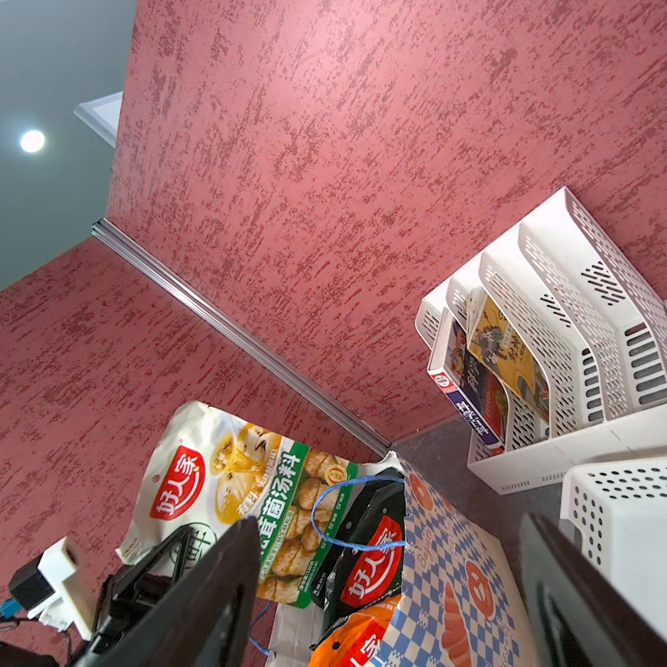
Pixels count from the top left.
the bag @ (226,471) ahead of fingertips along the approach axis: 25.7 cm.
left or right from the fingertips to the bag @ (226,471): Left.
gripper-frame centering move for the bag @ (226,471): Left: 18.8 cm, then down: 24.9 cm.
